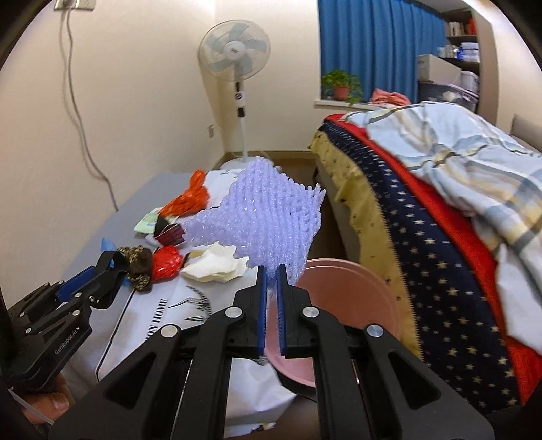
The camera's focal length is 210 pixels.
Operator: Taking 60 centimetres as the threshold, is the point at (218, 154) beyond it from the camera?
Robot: Yep.
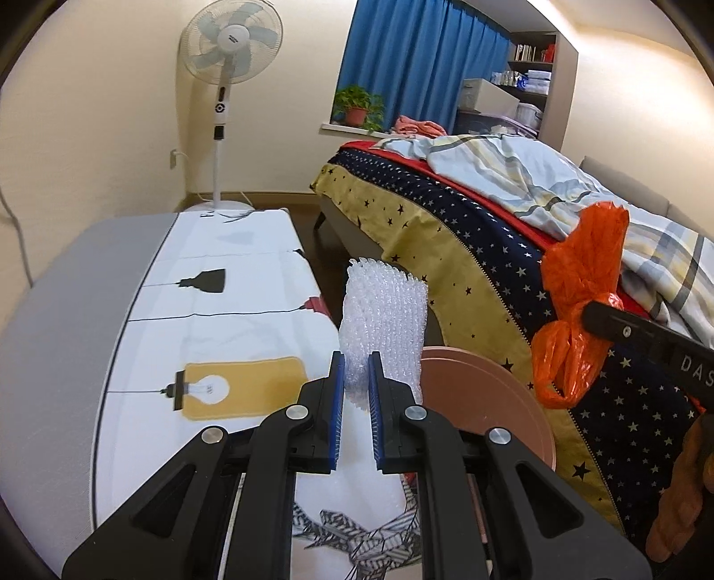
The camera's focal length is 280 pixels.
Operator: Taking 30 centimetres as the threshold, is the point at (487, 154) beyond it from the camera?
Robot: Yep.
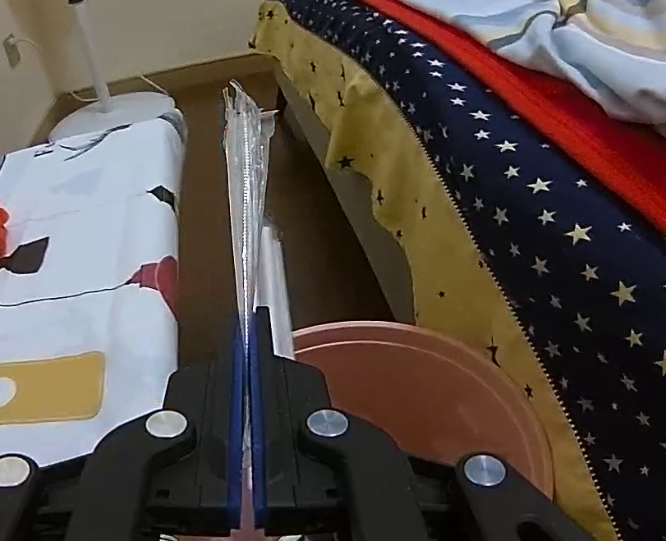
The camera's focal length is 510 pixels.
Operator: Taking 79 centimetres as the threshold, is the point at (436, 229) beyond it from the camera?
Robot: Nope.
